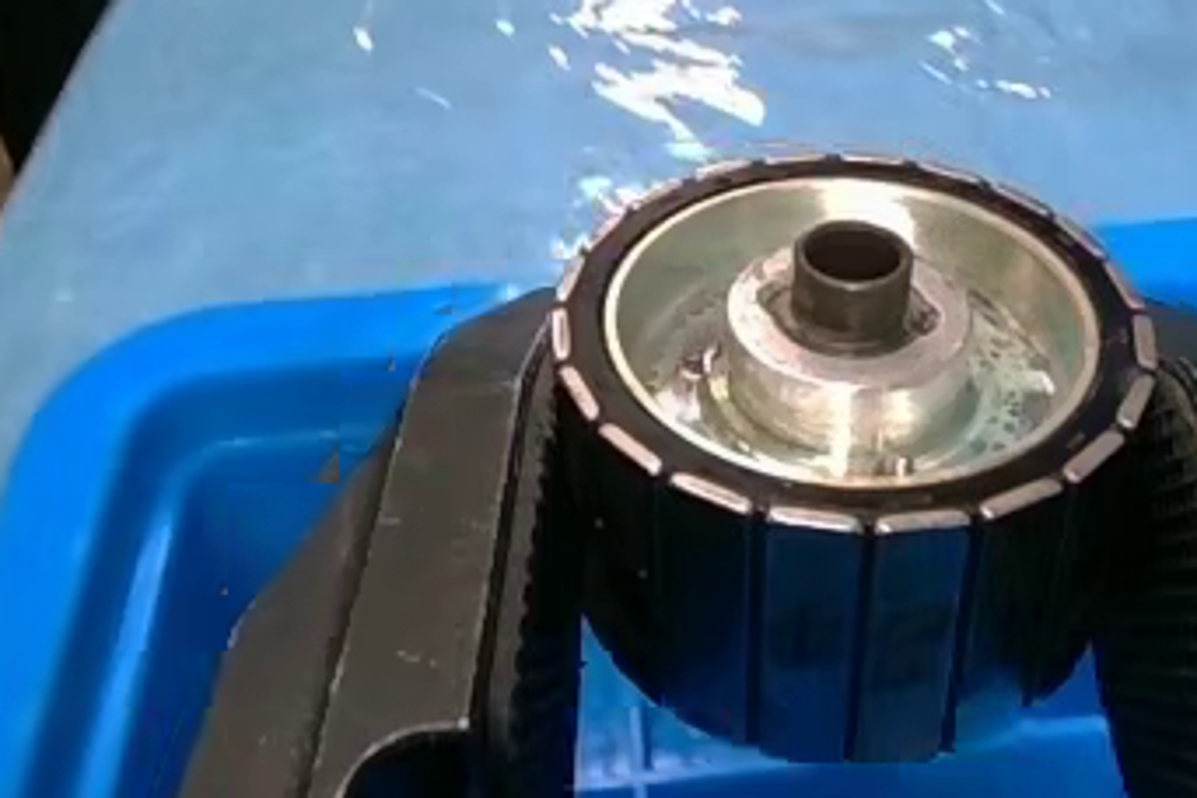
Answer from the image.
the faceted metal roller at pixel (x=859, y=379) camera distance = 8 cm
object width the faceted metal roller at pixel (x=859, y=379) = 3 cm
